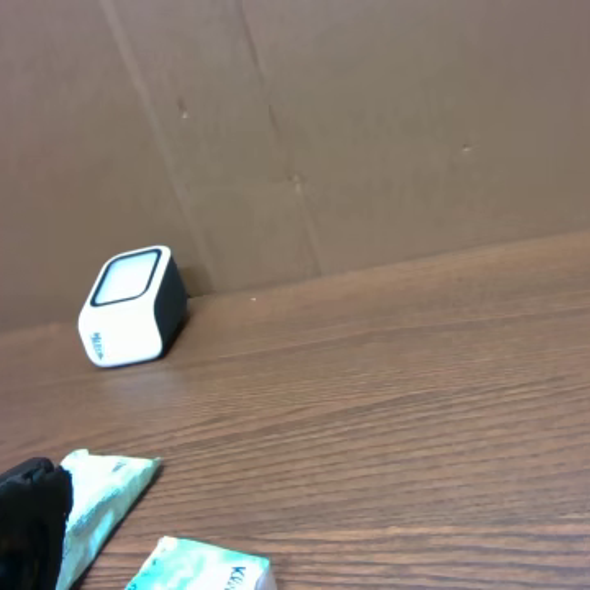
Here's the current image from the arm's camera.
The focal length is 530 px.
i wonder if the white barcode scanner is wider than 8.9 inches
no
Quick one: depth of the white barcode scanner? Answer in a sentence.
Looking through the camera, the white barcode scanner is about 21.6 inches away.
